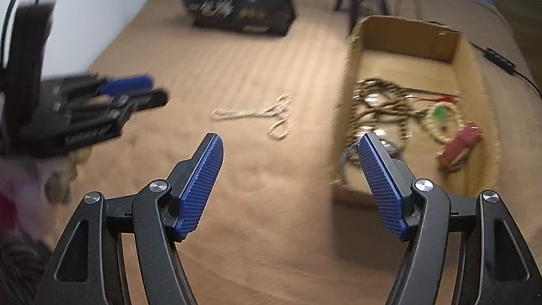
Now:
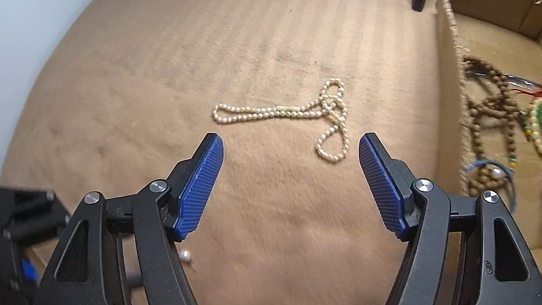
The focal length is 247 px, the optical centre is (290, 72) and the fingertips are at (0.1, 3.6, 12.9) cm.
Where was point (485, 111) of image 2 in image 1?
[382, 112]
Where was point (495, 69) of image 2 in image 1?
[394, 85]
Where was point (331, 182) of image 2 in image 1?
[277, 150]
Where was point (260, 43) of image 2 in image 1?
[242, 75]
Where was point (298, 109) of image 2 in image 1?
[261, 111]
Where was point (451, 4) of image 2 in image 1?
[354, 45]
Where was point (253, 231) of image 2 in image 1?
[230, 178]
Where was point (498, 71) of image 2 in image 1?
[398, 86]
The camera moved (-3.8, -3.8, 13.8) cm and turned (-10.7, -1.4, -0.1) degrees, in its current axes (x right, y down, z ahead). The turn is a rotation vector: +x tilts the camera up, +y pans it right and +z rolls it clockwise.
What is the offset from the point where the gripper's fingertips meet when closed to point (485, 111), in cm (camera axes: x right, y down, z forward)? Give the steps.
In image 1: (382, 112)
Lens distortion: too large to triangulate
Estimated depth ≈ 14.9 cm
Right of the camera ≈ 15.5 cm
Down from the camera ≈ 3.1 cm
From the fingertips = (right, down, depth) − fingertips = (15.5, 3.1, 14.9) − (0.1, 3.6, 12.9) = (15.4, -0.5, 2.0) cm
Between the fingers? no
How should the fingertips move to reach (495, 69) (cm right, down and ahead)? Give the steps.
In image 1: (394, 85)
Lens distortion: too large to triangulate
Estimated depth ≈ 16.8 cm
Right of the camera ≈ 18.7 cm
Down from the camera ≈ -0.2 cm
From the fingertips = (right, down, depth) − fingertips = (18.7, -0.2, 16.8) − (0.1, 3.6, 12.9) = (18.6, -3.8, 3.9) cm
Between the fingers? no
